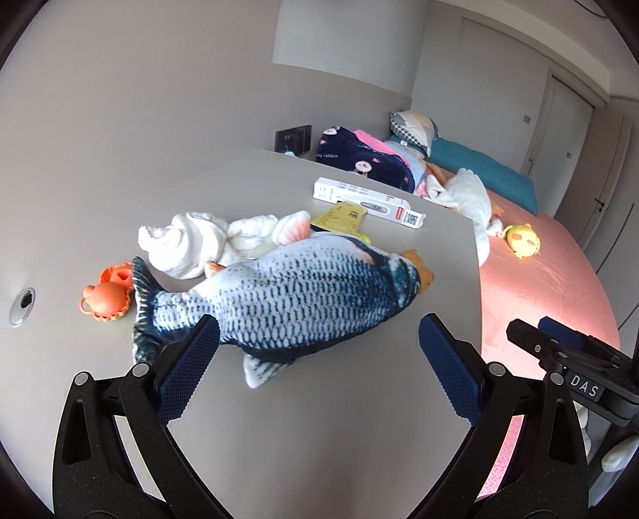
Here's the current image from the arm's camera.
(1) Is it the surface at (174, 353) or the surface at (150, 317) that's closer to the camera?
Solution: The surface at (174, 353) is in front.
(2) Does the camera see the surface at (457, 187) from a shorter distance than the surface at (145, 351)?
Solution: No
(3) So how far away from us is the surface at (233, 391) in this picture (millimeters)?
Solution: It's about 147 millimetres away.
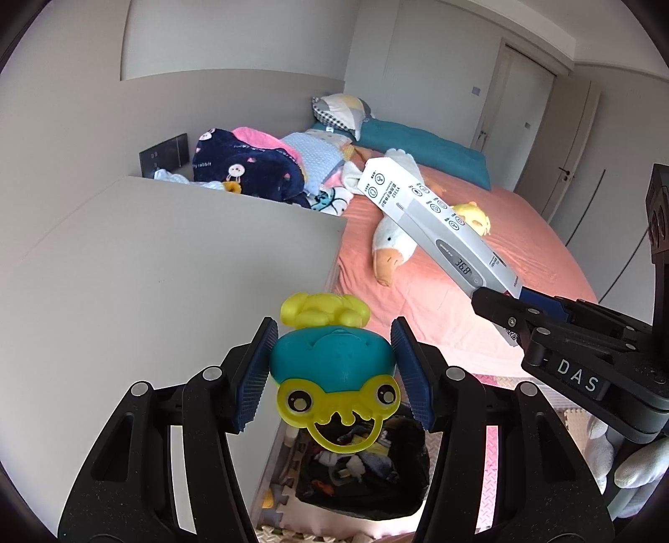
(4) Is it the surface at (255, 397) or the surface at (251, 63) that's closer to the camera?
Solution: The surface at (255, 397) is in front.
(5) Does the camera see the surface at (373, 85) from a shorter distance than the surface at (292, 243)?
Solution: No
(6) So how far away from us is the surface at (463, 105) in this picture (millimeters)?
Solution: It's about 2172 millimetres away.
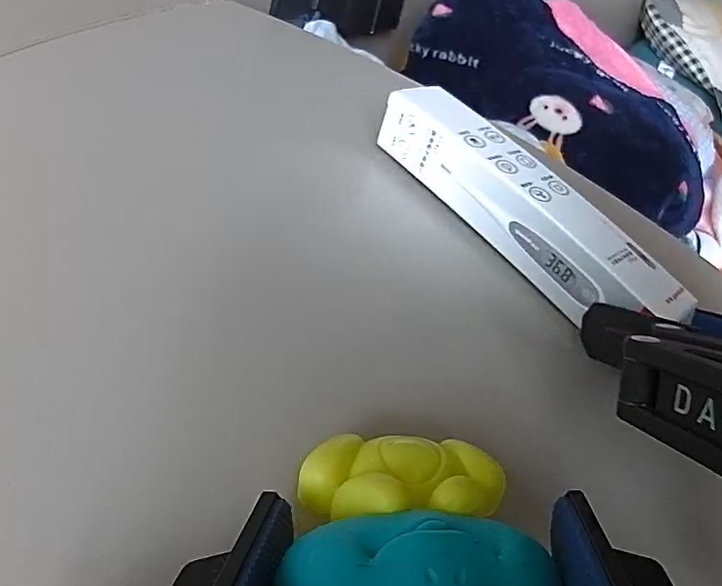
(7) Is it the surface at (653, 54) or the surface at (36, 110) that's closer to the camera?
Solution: The surface at (36, 110) is in front.
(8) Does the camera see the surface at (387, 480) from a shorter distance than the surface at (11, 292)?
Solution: Yes
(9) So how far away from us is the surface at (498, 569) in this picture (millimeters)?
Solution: It's about 91 millimetres away.
